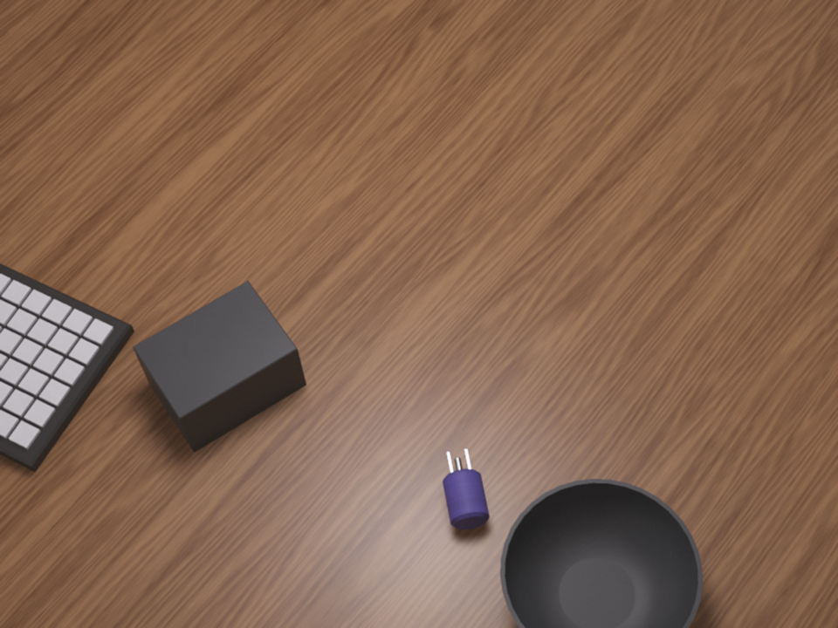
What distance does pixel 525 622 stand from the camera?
961 mm

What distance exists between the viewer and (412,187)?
1.170m

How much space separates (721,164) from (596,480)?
1.040ft

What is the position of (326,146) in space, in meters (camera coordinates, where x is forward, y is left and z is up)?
(1.195, 0.075, 0.136)

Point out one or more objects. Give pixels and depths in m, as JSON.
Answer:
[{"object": "bowl", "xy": [601, 560], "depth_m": 1.005}, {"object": "box", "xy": [221, 365], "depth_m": 1.033}]

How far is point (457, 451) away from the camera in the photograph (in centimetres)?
105.5

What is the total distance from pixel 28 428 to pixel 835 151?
658 millimetres

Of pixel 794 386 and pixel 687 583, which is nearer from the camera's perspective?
pixel 687 583

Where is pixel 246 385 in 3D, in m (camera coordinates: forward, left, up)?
(1.035, 0.121, -0.051)

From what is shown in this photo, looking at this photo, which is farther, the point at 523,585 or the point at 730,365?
the point at 730,365

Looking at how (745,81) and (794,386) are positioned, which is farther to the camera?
(745,81)

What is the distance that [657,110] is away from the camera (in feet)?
3.928

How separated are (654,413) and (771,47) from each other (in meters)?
0.358

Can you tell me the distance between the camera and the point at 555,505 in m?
0.994

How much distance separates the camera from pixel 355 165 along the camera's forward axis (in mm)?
1184

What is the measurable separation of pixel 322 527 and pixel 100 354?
0.216 meters

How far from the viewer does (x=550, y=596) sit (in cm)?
99.3

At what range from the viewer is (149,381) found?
1077 mm
